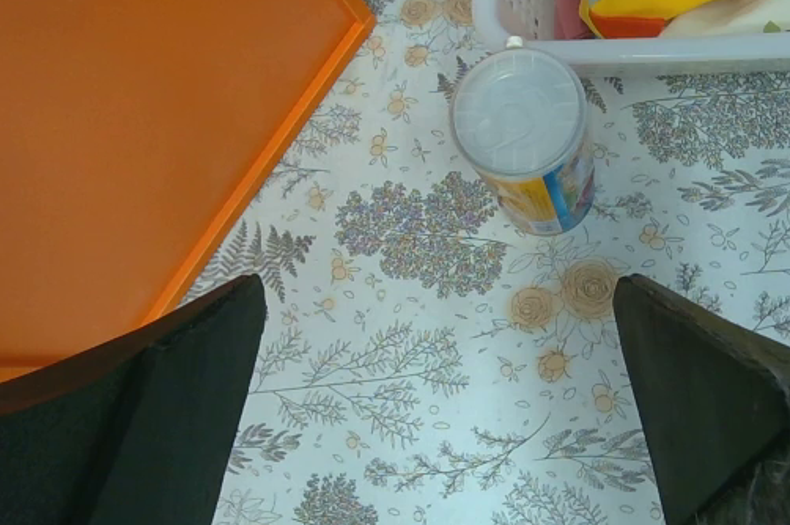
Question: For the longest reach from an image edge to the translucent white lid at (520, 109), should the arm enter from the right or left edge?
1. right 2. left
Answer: 2. left

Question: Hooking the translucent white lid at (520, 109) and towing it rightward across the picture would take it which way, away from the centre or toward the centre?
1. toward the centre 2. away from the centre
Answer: 2. away from the centre

